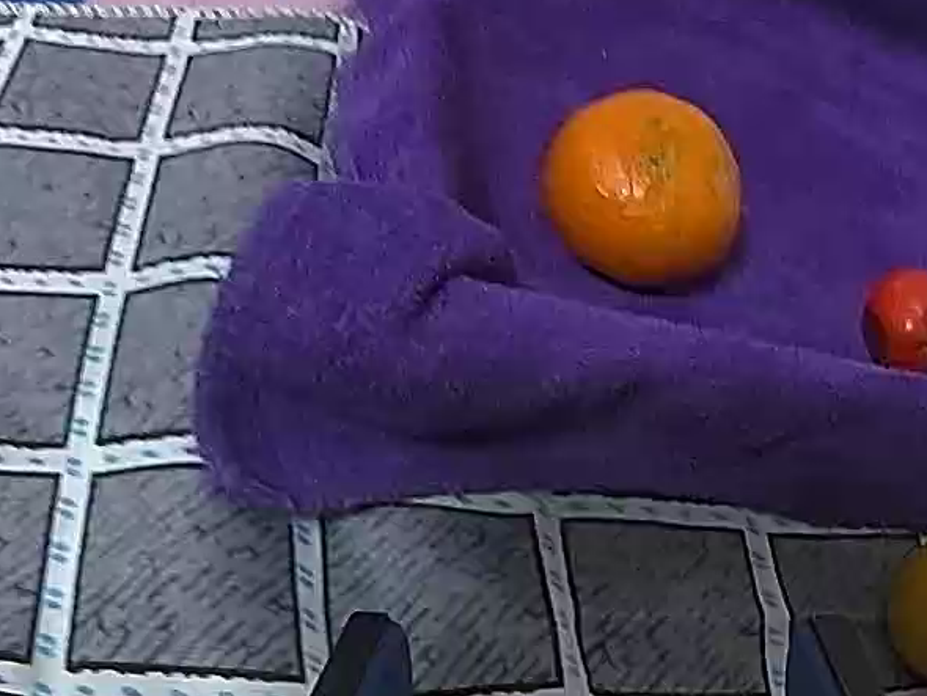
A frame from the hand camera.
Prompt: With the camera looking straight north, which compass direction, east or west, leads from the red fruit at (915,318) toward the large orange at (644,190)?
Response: West.

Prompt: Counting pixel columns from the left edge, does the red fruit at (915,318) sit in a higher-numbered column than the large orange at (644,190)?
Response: Yes.

